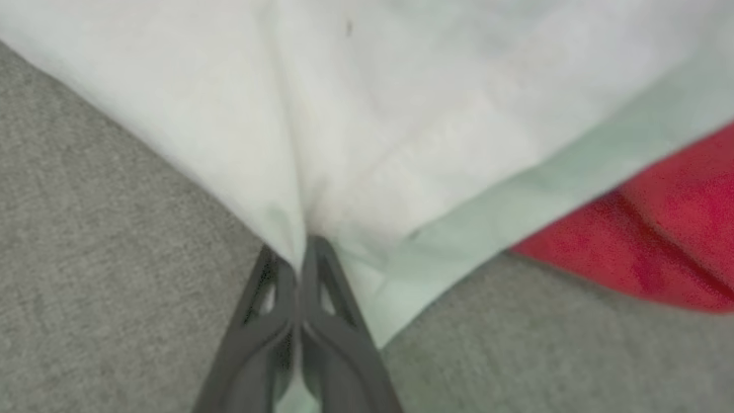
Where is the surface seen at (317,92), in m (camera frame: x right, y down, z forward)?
(-0.010, -0.023, 0.099)

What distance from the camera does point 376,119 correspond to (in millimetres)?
101

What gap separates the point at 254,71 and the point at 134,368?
6.5cm

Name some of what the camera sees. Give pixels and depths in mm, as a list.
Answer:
- garment [354,65]: 102 mm

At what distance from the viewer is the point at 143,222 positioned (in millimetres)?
96

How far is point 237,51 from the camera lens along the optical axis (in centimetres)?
9.8

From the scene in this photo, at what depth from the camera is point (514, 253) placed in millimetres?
113

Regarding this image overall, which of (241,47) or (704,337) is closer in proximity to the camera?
(241,47)

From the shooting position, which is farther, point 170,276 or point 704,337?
point 704,337

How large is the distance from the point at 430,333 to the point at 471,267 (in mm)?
16

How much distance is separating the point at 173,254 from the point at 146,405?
31mm

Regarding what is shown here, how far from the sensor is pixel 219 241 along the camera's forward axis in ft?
0.323

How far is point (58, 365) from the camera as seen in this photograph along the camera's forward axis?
0.089m

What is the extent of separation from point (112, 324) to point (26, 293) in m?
0.019

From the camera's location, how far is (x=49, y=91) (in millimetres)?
95

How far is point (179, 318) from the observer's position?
95 millimetres

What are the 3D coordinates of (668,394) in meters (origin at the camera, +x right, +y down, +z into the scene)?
(0.068, 0.043, 0.120)
